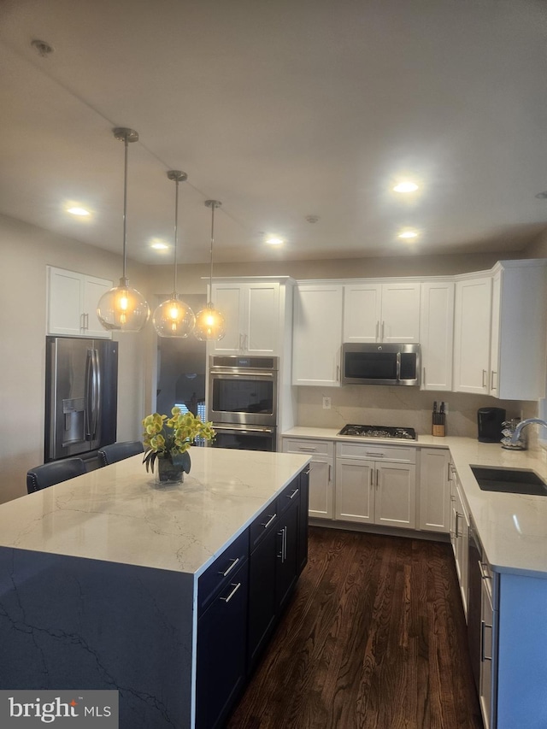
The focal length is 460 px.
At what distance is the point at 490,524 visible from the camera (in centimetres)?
203

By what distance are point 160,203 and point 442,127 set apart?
6.30 feet

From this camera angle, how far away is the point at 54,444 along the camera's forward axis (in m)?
3.99

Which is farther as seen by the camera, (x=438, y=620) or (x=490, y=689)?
(x=438, y=620)

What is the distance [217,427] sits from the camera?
179 inches

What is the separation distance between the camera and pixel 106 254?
4723 millimetres

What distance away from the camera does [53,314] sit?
3.98 m

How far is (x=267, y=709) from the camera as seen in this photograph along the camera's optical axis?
2088mm

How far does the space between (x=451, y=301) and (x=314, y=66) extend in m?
3.05

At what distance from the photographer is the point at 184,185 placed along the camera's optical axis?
2.82 m

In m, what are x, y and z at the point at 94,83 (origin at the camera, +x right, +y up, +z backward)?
(-0.68, 1.07, -1.74)

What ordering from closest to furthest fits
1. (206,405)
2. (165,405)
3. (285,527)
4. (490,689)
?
(490,689)
(285,527)
(206,405)
(165,405)

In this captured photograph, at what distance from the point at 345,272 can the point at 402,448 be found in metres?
1.90

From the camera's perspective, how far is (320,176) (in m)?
2.59

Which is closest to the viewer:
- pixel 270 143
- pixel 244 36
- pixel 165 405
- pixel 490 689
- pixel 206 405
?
pixel 244 36

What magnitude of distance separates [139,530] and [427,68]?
2.04 metres

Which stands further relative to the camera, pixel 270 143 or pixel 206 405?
pixel 206 405

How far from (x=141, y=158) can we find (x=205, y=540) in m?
1.94

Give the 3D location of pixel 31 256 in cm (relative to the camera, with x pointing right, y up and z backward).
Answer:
(-201, 89, -379)

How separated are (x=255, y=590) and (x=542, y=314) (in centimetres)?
291

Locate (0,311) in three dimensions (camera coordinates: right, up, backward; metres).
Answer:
(-2.09, 0.41, -3.50)

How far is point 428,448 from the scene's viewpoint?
4047mm

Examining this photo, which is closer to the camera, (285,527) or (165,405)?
(285,527)
